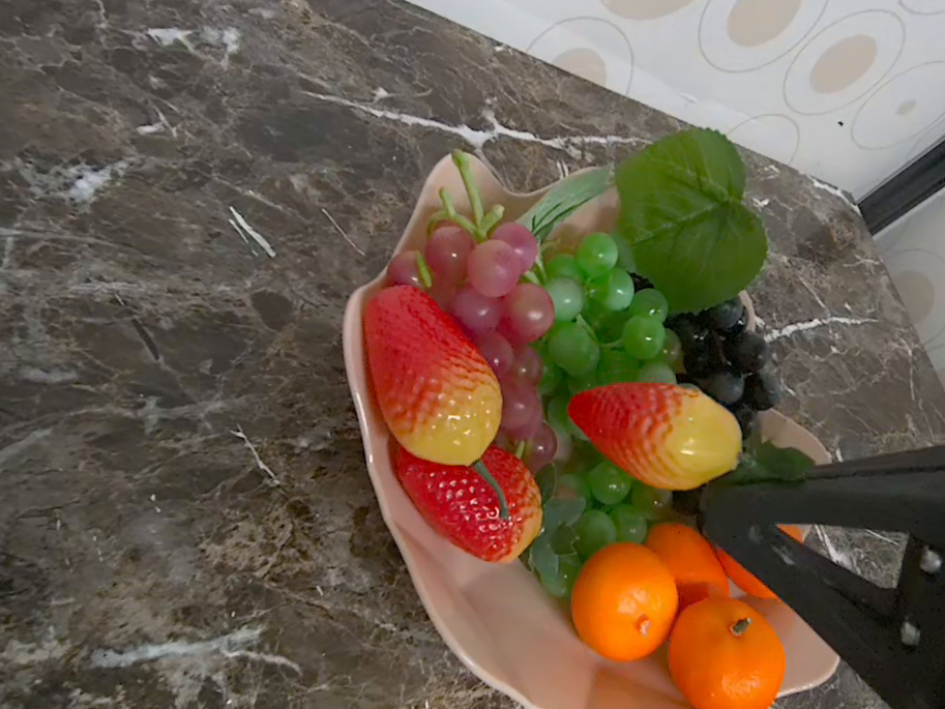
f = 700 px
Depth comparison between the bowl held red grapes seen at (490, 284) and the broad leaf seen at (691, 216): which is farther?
broad leaf
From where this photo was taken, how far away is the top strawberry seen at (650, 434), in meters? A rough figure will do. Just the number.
0.21
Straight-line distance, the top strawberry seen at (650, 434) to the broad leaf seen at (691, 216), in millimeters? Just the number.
132
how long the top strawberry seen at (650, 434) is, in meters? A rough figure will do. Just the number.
0.05
